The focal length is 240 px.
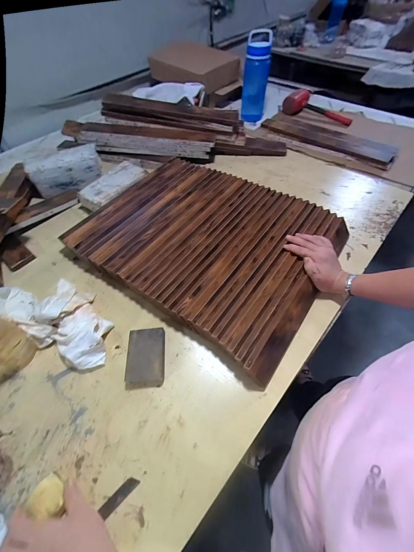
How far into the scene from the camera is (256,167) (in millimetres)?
840

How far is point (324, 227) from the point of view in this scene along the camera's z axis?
0.594 m

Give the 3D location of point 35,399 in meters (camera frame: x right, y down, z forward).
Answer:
(-0.321, 0.232, 0.444)

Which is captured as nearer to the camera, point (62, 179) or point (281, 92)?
point (62, 179)

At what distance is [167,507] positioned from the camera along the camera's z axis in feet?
1.159

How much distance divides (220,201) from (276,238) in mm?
202

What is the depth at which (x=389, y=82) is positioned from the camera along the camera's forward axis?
1.465 m

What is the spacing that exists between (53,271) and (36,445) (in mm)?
388

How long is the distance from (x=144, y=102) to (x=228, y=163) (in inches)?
13.76

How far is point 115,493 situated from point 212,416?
0.598 ft

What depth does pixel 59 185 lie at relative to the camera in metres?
0.769

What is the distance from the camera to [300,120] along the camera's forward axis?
3.620 ft

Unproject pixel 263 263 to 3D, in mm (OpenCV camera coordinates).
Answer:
(129, -29, 542)

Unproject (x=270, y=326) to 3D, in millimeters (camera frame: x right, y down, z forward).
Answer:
(120, 95, 447)

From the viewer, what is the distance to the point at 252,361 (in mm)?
412

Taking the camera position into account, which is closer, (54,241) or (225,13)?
(54,241)

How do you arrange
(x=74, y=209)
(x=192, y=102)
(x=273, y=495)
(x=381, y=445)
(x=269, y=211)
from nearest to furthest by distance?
(x=381, y=445)
(x=273, y=495)
(x=269, y=211)
(x=74, y=209)
(x=192, y=102)

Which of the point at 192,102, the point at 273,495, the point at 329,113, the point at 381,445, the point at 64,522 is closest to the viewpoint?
the point at 381,445

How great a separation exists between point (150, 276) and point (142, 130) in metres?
0.609

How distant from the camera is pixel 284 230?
0.598 meters

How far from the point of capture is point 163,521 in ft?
1.130

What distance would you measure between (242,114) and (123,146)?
2.316 feet

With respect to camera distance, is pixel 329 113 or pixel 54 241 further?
pixel 329 113
